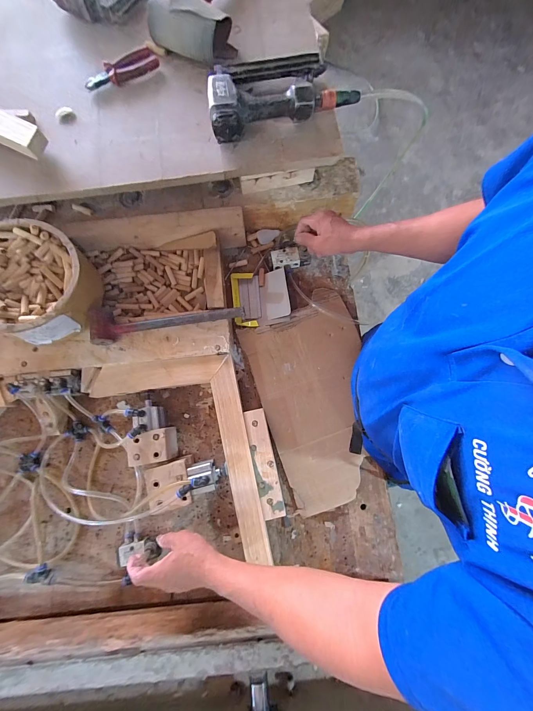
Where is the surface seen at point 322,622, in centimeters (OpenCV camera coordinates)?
(6.0, 28.6, 30.1)

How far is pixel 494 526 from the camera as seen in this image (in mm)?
209

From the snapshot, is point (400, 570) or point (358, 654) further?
point (400, 570)

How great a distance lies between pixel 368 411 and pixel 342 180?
51.5 cm

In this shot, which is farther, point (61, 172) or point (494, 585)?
point (61, 172)

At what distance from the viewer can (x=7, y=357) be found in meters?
0.59

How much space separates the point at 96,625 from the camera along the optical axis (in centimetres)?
51.4

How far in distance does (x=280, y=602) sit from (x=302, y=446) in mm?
287

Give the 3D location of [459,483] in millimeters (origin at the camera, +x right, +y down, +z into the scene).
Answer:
(161, 107, 234)

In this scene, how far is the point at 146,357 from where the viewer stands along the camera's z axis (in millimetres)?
594

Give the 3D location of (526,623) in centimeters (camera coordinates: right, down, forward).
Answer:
(16.4, 16.9, 17.7)

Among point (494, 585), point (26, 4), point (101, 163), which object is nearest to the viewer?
point (494, 585)

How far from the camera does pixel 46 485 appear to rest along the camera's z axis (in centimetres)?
59.5

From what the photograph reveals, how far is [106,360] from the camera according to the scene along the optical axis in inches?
23.41

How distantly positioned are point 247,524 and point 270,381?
0.28 m

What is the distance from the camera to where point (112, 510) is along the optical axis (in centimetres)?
58.5

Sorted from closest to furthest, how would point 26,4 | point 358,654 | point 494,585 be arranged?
point 494,585 → point 358,654 → point 26,4

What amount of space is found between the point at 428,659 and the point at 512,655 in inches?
2.58

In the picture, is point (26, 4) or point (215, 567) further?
point (26, 4)

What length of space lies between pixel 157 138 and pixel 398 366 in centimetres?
62.3

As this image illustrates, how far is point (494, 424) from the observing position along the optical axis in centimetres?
20.3

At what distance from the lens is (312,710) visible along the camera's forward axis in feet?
1.64

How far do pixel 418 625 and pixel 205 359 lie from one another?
49.7 cm
